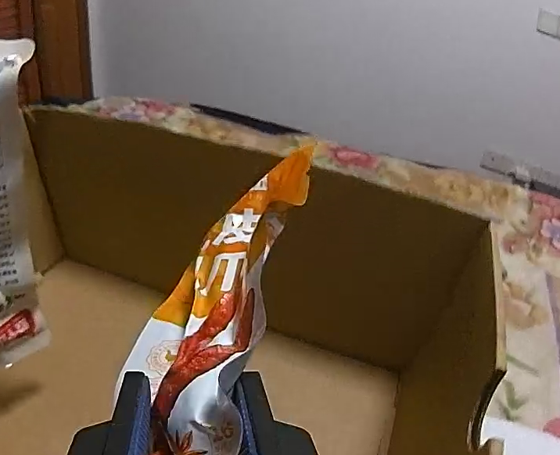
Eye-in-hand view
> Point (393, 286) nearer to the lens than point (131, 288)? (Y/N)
Y
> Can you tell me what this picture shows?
A gripper is holding a crumpled orange and white packet over an open cardboard box.
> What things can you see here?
Food packets, a cardboard box, gripper fingers, floral cloth, wall sockets
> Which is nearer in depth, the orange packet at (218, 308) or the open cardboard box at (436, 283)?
the orange packet
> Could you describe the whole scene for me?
An open brown box sits on a surface covered in flowery fabric, with a plain pale wall behind it. Dark gripper fingers at the bottom grip a shiny orange and white packet with a reddish food picture on it. Part of another, mostly white packet shows at the left edge.
